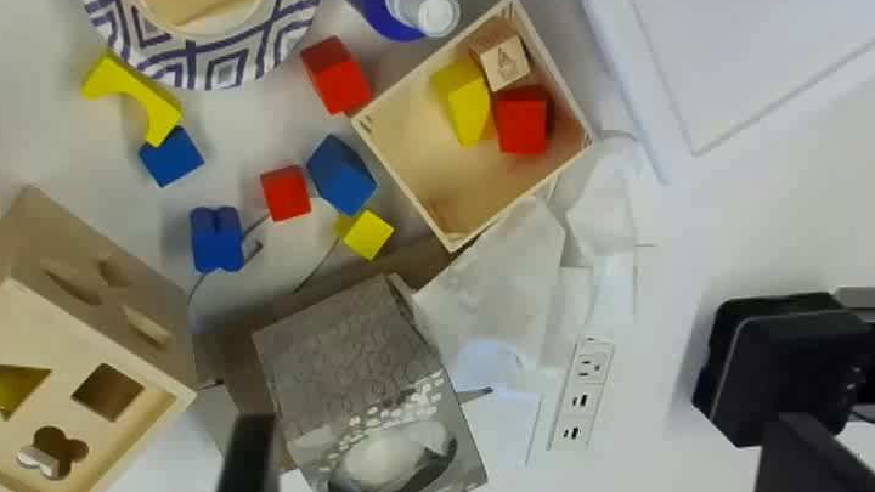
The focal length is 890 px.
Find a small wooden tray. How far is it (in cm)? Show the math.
Position in the image: (463, 184)
Endpoints: (399, 186), (555, 68)
Size in pixels = √((555 - 399)² + (186 - 68)²) = 196 px
Actual size ≈ 14.0 cm
Distance = focal length × actual size / size in pixels = 890 × 14.0 / 196 = 63.6 cm
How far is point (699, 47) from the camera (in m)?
0.632
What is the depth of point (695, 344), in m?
0.845
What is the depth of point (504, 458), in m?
0.872
